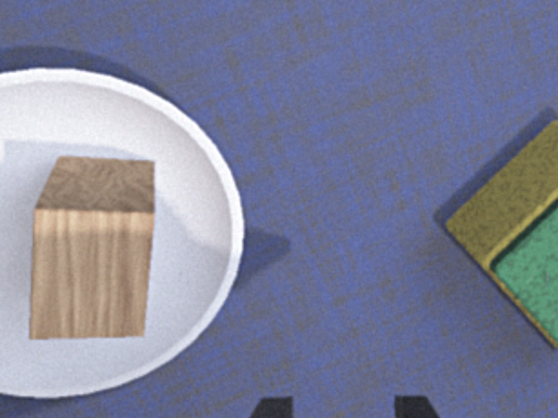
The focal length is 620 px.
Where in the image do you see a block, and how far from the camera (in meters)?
(93,249), 0.162 meters

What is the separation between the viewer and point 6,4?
0.180 metres

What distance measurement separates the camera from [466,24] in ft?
0.677

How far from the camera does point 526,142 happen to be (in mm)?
229

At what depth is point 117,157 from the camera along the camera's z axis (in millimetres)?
199
